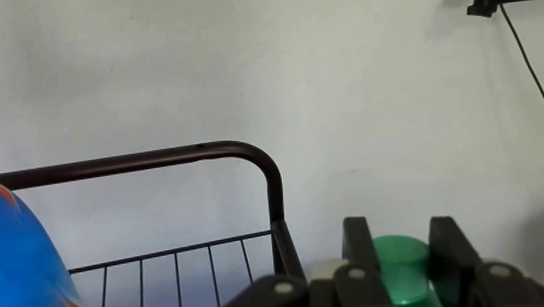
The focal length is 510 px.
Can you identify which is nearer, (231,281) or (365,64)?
(365,64)

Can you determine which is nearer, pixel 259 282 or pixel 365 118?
pixel 259 282

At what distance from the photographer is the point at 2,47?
26.18 inches

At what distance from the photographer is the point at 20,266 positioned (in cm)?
29.5

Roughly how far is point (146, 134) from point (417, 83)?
0.425 m

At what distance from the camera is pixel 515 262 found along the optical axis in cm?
109.8

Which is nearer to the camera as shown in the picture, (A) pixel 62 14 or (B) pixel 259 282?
(B) pixel 259 282

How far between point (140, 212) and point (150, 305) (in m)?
0.216

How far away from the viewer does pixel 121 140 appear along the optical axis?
0.757m

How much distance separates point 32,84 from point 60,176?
33.1cm

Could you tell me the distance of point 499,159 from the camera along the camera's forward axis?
92.6cm

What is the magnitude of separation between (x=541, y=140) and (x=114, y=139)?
0.750m

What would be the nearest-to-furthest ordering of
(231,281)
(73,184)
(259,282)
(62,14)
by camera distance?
1. (259,282)
2. (62,14)
3. (73,184)
4. (231,281)

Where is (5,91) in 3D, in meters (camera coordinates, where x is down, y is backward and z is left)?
(-0.078, -0.692, 0.342)

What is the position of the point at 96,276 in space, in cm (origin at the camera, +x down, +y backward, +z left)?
(20.7, -86.6, 29.3)

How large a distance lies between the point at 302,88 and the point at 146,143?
0.802ft

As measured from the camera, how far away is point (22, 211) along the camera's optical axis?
0.309m

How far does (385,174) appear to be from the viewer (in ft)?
2.917

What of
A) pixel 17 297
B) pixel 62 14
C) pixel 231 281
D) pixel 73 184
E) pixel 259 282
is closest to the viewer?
pixel 259 282

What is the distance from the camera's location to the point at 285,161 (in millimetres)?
834

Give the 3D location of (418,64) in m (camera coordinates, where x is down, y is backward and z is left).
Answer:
(-0.139, -0.792, -0.229)

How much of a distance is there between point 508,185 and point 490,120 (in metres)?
0.172

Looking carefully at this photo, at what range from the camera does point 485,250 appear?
1053 mm
